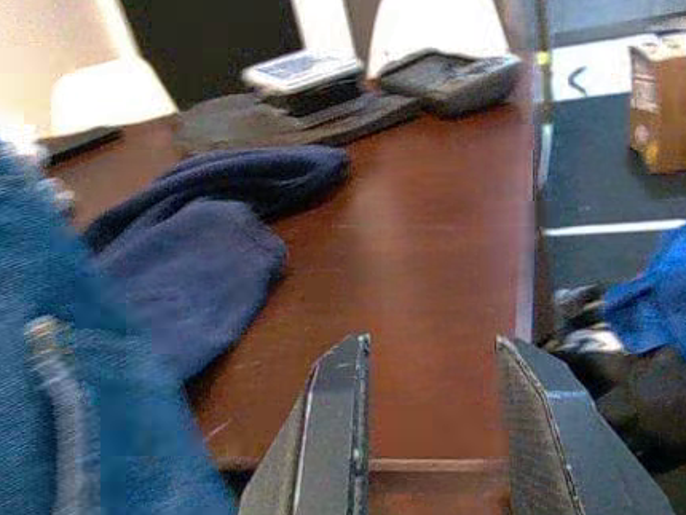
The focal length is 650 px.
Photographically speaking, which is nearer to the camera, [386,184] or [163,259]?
[163,259]

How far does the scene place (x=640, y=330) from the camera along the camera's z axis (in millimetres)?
398

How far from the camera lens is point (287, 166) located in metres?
0.490

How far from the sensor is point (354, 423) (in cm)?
8.2

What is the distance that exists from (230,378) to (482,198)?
21.9 cm

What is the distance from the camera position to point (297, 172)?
0.494 metres

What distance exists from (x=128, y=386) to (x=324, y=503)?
165 mm

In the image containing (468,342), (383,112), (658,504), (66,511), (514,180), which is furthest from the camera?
(383,112)

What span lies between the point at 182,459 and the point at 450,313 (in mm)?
156

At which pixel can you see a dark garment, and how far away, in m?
(214, 236), 0.391 m

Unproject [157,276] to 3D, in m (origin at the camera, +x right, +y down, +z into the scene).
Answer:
(-0.101, 0.010, 0.359)

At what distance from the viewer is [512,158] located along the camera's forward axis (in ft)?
1.641

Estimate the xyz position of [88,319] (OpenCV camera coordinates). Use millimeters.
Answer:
(-83, 20, 217)

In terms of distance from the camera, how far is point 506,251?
14.63 inches

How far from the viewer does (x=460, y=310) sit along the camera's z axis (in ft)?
1.075

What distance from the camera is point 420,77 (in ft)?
2.269

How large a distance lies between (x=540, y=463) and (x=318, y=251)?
1.123 feet

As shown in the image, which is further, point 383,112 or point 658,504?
point 383,112
